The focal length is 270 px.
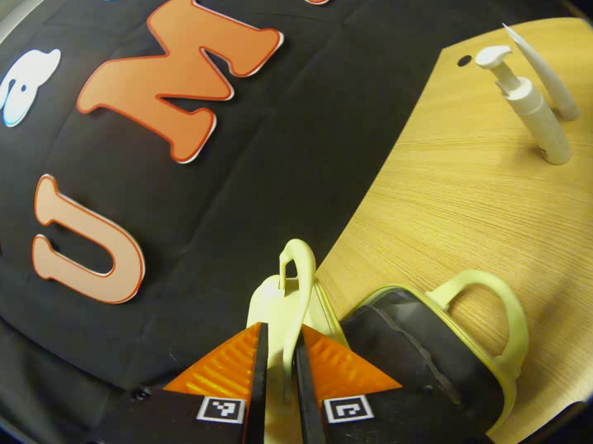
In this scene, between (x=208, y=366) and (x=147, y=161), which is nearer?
(x=208, y=366)

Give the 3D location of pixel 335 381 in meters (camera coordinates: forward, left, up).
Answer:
(0.084, -0.017, -0.071)

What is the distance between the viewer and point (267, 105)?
0.50 metres

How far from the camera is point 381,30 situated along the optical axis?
1.387ft

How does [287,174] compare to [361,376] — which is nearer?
[361,376]

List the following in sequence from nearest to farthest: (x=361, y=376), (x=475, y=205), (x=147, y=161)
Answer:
(x=361, y=376)
(x=475, y=205)
(x=147, y=161)

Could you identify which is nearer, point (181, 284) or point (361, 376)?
point (361, 376)

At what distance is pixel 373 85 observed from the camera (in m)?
0.52

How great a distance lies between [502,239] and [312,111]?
18.44 inches

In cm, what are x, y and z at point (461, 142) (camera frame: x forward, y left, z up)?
(40.3, -31.2, 16.5)

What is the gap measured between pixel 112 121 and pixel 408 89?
0.69 meters

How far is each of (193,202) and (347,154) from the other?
36.5cm

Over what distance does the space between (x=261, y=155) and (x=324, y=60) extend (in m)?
0.29

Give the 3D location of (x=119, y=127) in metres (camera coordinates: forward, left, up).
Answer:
(0.413, 0.354, 0.219)

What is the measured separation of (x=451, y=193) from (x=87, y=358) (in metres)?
1.04

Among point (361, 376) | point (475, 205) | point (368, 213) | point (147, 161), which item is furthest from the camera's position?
point (368, 213)

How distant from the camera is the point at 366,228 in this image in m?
0.57

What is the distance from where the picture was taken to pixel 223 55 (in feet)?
1.41

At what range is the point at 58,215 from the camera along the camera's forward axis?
40.3 centimetres

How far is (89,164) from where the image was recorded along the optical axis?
0.41 meters

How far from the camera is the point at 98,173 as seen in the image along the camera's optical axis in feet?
1.39

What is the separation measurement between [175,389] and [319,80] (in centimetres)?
62.0

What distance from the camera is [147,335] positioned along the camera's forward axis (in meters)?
0.55
